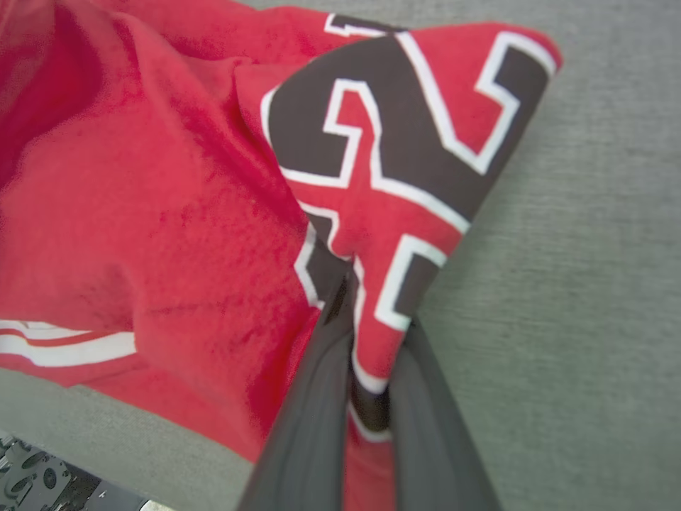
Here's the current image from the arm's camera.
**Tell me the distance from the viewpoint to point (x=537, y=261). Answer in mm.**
Point (x=537, y=261) sits about 102 mm away.

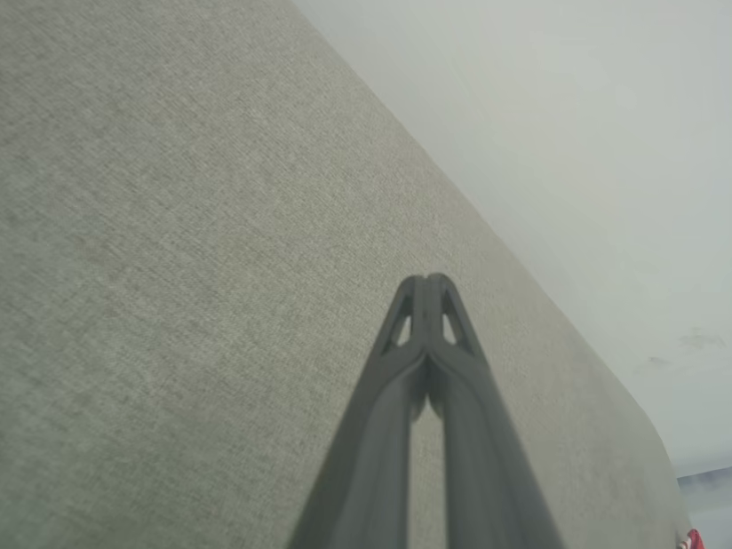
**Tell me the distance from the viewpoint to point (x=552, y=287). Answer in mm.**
Point (x=552, y=287) sits about 748 mm away.

